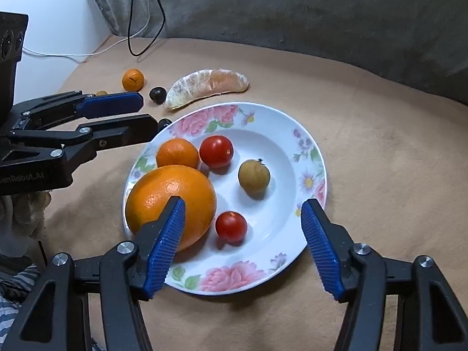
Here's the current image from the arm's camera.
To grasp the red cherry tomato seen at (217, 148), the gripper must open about 1.3 inches.
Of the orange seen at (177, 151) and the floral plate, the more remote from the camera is the orange.
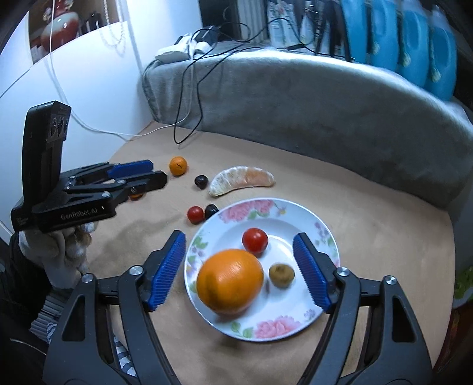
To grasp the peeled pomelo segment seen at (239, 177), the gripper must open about 1.5 inches.
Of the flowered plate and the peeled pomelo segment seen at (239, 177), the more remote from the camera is the peeled pomelo segment.
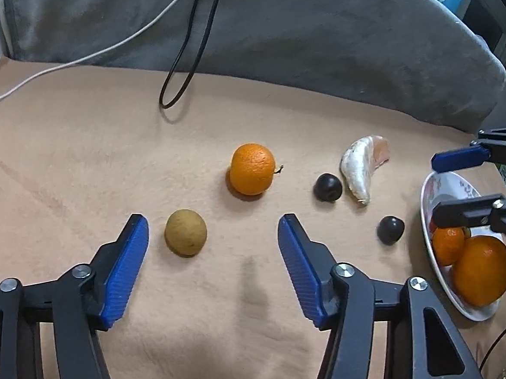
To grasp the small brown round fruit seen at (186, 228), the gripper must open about 1.0 inches.
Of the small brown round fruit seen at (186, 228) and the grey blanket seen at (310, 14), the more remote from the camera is the grey blanket.
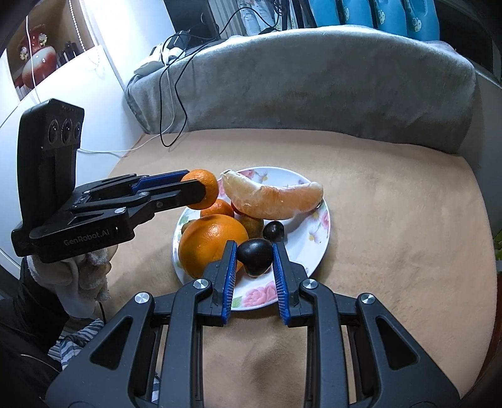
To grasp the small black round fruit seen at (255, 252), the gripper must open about 0.8 inches.
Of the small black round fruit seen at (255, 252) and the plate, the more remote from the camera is the plate.
